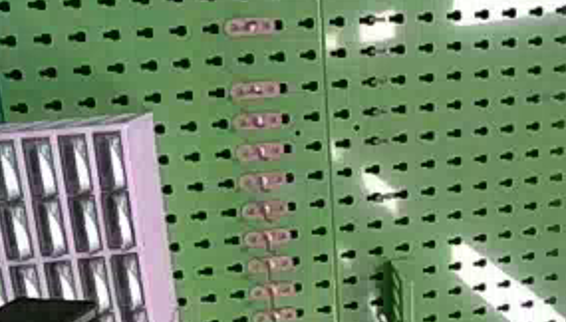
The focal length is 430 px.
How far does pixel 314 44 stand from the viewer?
2.210ft

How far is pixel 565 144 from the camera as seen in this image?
748 millimetres

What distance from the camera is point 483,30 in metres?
0.692

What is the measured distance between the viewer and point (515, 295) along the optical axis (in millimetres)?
805

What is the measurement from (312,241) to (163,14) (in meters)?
0.440

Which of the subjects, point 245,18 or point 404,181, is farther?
point 404,181

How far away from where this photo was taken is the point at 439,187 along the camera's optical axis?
74.5 cm

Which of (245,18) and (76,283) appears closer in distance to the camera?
(76,283)

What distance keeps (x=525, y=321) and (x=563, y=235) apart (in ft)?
0.595

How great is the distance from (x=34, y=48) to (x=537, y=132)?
2.741 feet

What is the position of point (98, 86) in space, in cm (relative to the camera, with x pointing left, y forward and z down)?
(28.2, 65.9, -11.5)

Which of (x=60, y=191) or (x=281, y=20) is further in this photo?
(x=281, y=20)

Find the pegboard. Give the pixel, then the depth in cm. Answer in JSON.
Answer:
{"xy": [499, 116], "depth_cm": 72.6}

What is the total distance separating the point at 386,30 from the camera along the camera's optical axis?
26.71 inches

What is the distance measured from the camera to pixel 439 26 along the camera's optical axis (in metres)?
0.684

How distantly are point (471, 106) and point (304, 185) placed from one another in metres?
0.318

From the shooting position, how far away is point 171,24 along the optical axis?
0.648 metres

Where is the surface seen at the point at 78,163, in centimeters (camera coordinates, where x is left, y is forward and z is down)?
(24.7, 52.8, 0.3)
